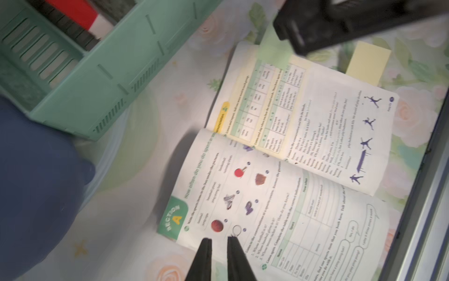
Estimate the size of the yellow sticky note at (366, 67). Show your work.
Real span ≈ 6.0 cm
Edge pixels: (361, 80), (375, 45)
Apparent span = √((375 - 361)² + (80 - 45)²) = 38 px
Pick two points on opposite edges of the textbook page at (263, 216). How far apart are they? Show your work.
Real span ≈ 27.3 cm
Edge pixels: (176, 181), (377, 263)
Apparent span = √((377 - 176)² + (263 - 181)²) = 217 px
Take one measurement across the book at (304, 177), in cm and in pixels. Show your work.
Real span ≈ 27.1 cm
Edge pixels: (196, 136), (387, 209)
Apparent span = √((387 - 196)² + (209 - 136)²) = 204 px
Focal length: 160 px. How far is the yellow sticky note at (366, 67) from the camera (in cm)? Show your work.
Distance = focal length × real span / apparent span = 160 × 6.0 / 38 = 25.3 cm
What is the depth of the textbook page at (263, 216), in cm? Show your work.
Distance = focal length × real span / apparent span = 160 × 27.3 / 217 = 20.1 cm
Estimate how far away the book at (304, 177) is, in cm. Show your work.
Distance = focal length × real span / apparent span = 160 × 27.1 / 204 = 21.3 cm
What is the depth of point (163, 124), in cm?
23.9
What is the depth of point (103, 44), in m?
0.160
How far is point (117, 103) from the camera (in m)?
0.220
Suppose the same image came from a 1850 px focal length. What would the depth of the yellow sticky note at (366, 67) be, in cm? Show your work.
Distance = focal length × real span / apparent span = 1850 × 6.0 / 38 = 292.1 cm
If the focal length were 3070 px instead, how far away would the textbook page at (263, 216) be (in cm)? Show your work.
Distance = focal length × real span / apparent span = 3070 × 27.3 / 217 = 386.2 cm
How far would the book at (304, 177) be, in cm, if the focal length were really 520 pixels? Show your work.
Distance = focal length × real span / apparent span = 520 × 27.1 / 204 = 69.1 cm
